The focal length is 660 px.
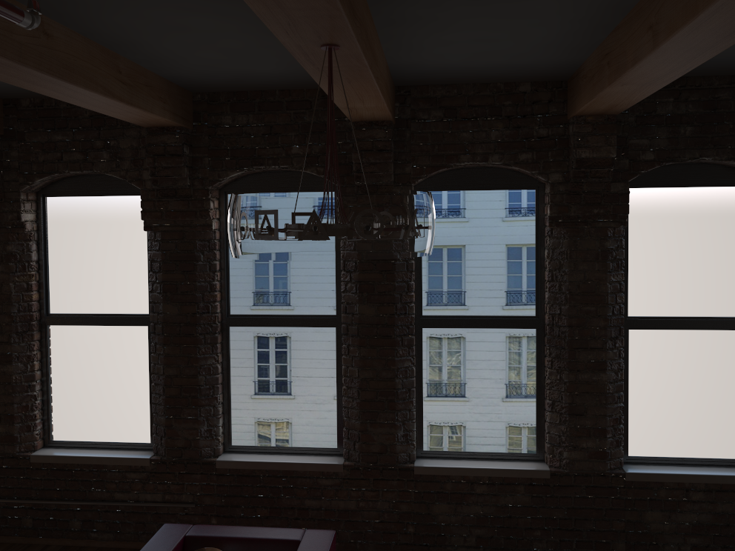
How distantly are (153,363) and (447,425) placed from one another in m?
2.26

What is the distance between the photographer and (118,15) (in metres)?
2.93

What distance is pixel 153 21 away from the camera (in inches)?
119

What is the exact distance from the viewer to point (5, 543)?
514 centimetres

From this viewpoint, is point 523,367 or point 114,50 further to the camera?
point 523,367

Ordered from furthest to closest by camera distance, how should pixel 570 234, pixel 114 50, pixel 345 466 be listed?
1. pixel 345 466
2. pixel 570 234
3. pixel 114 50

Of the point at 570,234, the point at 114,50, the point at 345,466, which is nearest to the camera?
the point at 114,50

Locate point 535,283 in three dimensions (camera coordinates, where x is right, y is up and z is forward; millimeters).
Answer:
(1219, -55, 4772)

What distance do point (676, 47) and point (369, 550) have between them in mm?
3893

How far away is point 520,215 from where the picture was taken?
4.74m

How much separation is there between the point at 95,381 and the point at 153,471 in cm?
85

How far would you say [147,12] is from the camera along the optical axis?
9.48ft

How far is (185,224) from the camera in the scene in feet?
15.8

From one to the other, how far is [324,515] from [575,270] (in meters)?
2.53

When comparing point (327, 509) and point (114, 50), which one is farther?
point (327, 509)

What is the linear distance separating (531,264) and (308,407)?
1.98 meters

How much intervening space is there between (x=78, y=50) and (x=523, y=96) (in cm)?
279

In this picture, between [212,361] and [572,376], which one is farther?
[212,361]

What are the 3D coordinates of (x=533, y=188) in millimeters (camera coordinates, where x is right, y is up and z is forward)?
(1194, 628, 4705)

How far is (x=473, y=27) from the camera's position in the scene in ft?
10.4

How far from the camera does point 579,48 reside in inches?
141

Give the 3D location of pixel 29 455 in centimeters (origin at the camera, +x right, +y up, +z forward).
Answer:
(-259, -138, 511)

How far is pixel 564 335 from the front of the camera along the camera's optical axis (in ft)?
15.1
